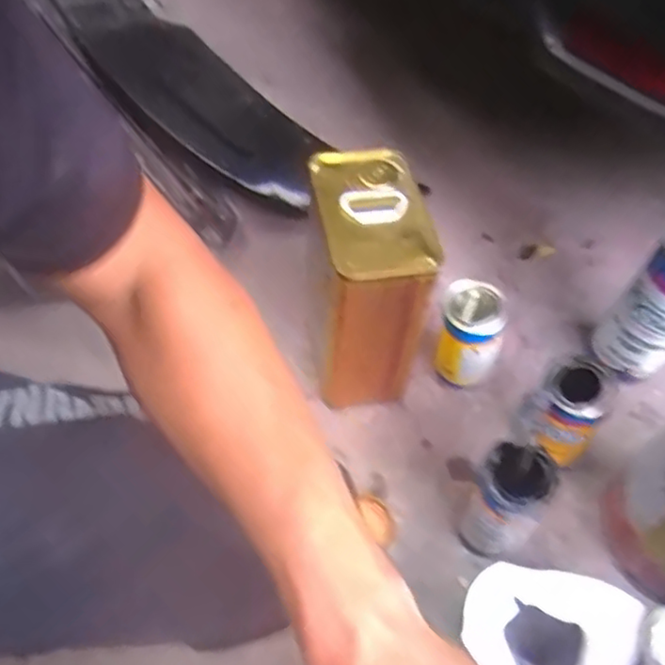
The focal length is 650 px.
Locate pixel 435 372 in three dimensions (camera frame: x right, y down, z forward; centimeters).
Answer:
(12.9, 4.9, 80.6)

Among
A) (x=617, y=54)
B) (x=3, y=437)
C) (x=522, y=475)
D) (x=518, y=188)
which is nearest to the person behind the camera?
(x=3, y=437)

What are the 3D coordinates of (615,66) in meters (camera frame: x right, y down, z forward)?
(0.236, -0.222, 0.534)

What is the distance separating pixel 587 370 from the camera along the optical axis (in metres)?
0.659

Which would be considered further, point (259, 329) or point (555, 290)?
point (555, 290)

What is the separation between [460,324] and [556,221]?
342 millimetres

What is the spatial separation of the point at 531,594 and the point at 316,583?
0.337 meters

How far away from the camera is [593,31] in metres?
0.532

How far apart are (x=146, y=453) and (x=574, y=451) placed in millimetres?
447

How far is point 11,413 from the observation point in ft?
1.490

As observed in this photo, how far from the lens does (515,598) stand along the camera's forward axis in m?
0.553

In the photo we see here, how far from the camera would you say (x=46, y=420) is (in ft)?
1.490

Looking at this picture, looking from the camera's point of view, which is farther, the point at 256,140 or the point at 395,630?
the point at 256,140

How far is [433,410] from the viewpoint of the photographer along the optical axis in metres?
0.779

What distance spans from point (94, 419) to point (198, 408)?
0.527 feet

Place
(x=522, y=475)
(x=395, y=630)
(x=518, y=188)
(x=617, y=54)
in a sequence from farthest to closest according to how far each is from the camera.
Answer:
(x=518, y=188) > (x=522, y=475) > (x=617, y=54) > (x=395, y=630)

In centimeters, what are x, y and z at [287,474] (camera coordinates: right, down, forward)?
(-2.2, 6.8, 31.1)

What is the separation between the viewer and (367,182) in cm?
65.3

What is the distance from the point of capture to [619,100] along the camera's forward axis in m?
0.541

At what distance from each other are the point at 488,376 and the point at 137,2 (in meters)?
0.822

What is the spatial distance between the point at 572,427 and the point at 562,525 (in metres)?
0.127

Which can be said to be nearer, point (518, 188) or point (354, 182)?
point (354, 182)

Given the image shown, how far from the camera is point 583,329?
82.8 cm
